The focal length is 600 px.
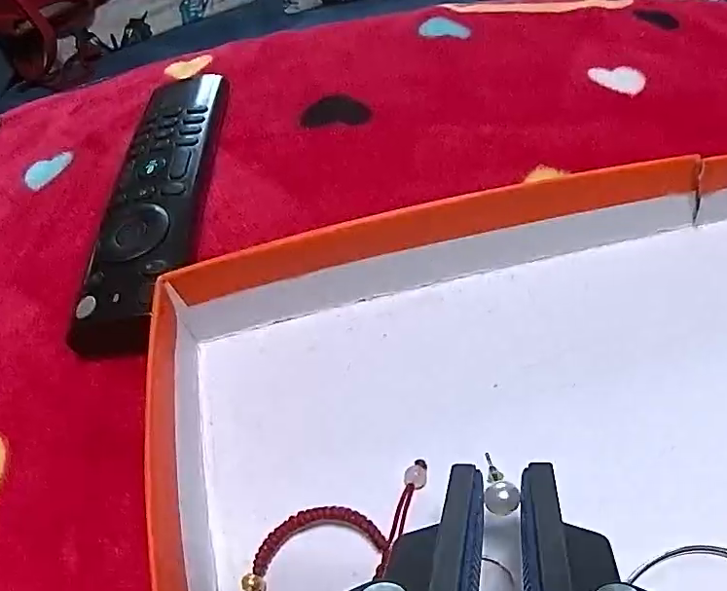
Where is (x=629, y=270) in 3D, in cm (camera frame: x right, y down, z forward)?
(8.8, -0.9, 18.6)

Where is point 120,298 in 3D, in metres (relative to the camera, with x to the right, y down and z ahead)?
(-0.082, 0.000, 0.188)

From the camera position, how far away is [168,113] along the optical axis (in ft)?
0.875

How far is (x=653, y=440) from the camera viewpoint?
0.145 meters

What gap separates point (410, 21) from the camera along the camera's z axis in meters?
0.343

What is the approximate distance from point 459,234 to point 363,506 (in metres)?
0.088

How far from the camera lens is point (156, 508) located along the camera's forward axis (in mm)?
128

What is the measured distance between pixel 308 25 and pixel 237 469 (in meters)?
1.199

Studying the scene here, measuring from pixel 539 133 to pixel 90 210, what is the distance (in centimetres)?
20.3

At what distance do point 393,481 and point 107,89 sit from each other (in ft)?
1.013

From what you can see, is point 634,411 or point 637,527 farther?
point 634,411

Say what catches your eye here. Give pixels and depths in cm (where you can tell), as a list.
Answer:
- red cord bracelet (309, 547)
- pearl earring (499, 498): 13.8 cm
- orange-rimmed white tray (428, 223): 18.1 cm
- black remote (154, 212): 21.6 cm

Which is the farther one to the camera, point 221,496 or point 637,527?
point 221,496

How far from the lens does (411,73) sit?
0.966ft

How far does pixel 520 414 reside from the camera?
159mm

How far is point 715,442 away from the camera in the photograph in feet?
0.462

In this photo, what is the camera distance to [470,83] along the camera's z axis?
0.928ft

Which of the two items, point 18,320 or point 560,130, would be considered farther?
point 560,130
